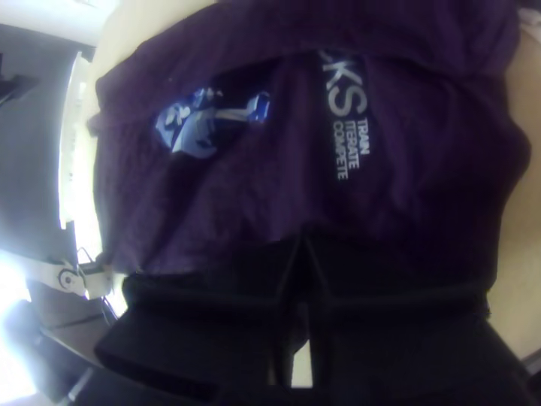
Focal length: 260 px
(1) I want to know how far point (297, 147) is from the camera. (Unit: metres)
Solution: about 0.182 metres
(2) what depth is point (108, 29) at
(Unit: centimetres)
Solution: about 48.1 centimetres
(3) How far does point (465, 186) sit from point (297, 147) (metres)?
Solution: about 0.116 metres
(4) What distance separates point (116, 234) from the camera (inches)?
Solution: about 14.7 inches
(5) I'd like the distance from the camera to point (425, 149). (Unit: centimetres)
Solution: about 12.1 centimetres
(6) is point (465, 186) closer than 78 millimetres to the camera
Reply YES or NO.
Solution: NO
